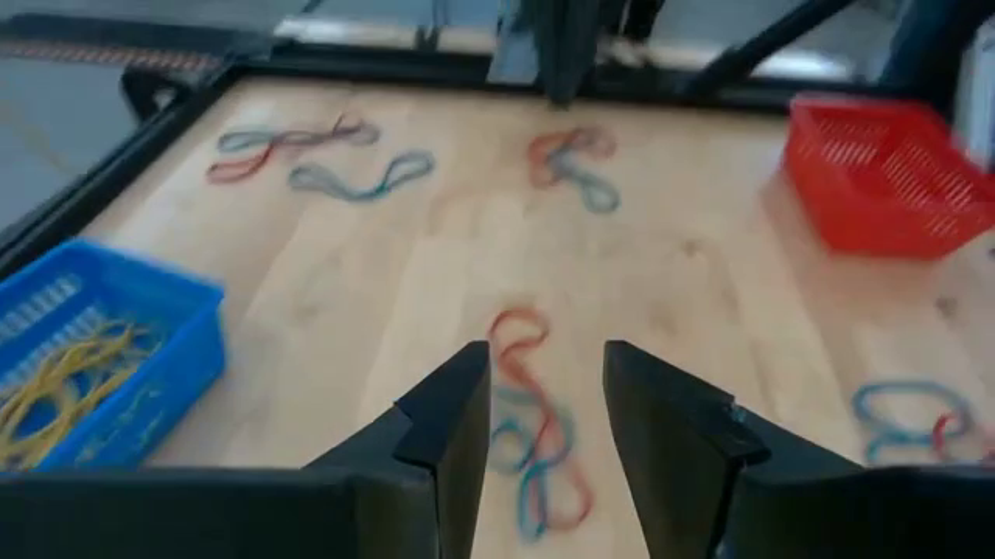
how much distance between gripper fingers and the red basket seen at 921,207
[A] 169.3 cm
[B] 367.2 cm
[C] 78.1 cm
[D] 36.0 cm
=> D
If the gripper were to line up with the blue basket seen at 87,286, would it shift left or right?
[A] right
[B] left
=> B
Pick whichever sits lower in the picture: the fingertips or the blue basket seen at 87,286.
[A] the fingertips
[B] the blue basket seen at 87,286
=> A
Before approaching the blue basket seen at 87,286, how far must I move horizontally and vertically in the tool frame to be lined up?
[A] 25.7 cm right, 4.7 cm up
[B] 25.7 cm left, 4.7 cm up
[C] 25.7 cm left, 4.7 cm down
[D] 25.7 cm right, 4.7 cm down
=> C
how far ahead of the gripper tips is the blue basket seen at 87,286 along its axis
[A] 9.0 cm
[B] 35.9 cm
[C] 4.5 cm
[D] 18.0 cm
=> D
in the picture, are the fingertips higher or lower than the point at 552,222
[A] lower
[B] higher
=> A
